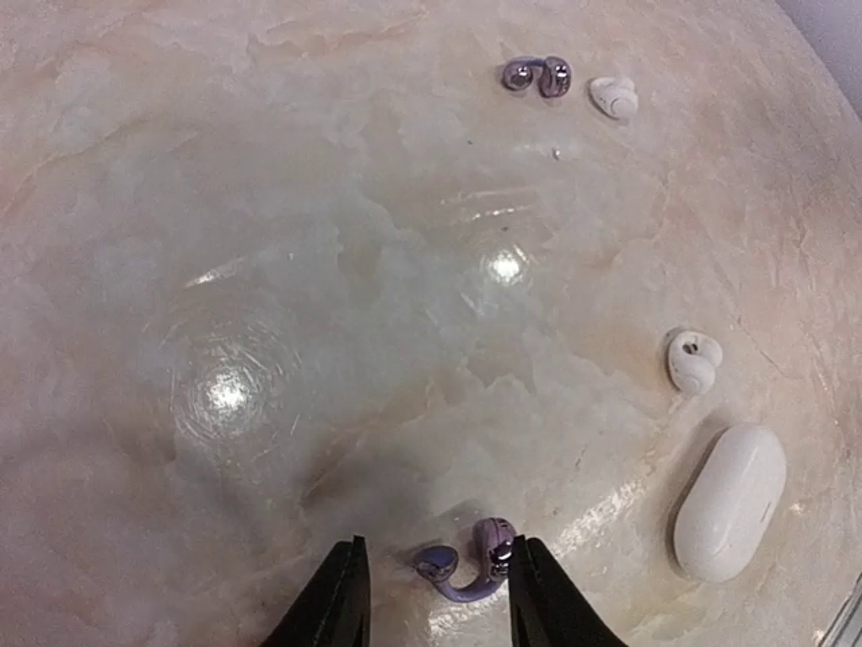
Which answer, left or right, is the mistaken side of the gripper where the small shiny purple earbud at (555, 81) sits in the camera view?
left
Suppose a light puff of air blows the small shiny purple earbud at (555, 81) slightly toward the camera's right. Do the small shiny purple earbud at (555, 81) and the white earbud at (695, 356) end up closer together or further apart?
closer together
To close the horizontal gap between the white earbud at (695, 356) and the gripper by moving only the gripper, should it be shifted right or left?
right
